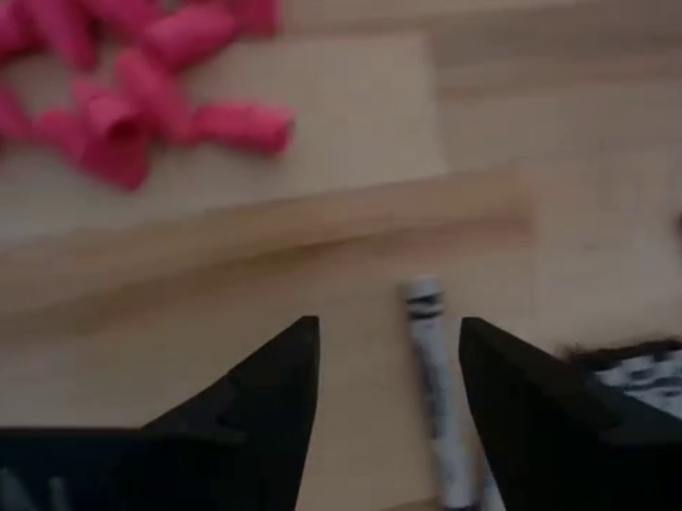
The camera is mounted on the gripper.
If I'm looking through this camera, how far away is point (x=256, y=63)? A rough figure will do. Close to 0.12 m.
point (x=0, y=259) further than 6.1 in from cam No
